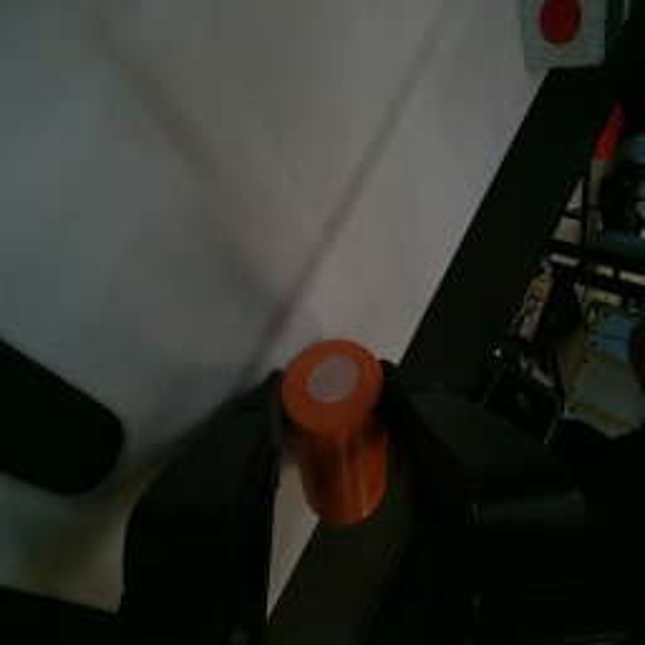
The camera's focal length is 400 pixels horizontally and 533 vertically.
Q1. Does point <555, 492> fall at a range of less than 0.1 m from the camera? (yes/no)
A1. Yes

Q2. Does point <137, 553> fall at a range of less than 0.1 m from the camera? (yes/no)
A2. Yes

